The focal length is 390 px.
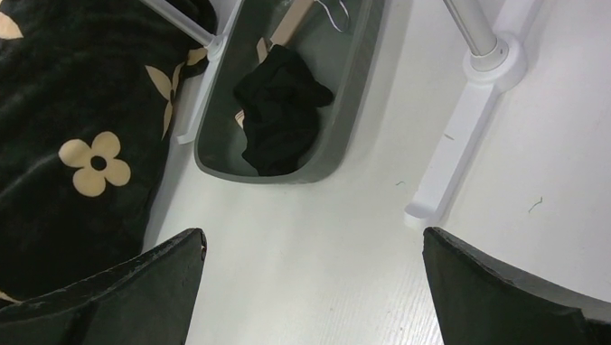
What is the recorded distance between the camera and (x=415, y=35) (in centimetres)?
48.2

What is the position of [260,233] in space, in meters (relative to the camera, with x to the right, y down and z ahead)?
(-0.061, 0.084, 0.533)

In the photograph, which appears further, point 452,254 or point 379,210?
point 379,210

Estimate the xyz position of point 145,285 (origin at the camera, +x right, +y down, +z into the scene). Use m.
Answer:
(-0.041, 0.029, 0.099)

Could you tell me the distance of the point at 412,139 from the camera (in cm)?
43.7

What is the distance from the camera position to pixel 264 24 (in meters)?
0.665

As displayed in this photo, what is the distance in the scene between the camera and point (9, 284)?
0.557 metres

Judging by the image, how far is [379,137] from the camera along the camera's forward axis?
46.5 cm

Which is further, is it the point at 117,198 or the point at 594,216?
the point at 117,198

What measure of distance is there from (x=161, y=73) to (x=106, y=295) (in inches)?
26.90

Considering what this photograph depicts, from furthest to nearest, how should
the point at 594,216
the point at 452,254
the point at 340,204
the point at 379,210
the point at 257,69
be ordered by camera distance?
the point at 257,69 → the point at 340,204 → the point at 379,210 → the point at 594,216 → the point at 452,254

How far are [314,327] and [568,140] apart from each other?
0.315 meters

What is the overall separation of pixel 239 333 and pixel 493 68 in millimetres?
426

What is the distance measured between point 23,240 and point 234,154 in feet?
1.054

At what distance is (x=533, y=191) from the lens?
1.124 ft

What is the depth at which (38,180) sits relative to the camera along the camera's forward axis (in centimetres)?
56.2

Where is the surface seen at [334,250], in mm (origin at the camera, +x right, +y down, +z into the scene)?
(35, 91, 450)

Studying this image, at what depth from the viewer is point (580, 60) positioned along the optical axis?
35.5 cm

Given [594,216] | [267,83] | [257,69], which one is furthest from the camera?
[257,69]

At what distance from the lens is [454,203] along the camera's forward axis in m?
0.382

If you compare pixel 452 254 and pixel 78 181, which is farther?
pixel 78 181

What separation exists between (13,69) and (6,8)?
3.50 inches

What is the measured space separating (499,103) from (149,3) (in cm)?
52.3
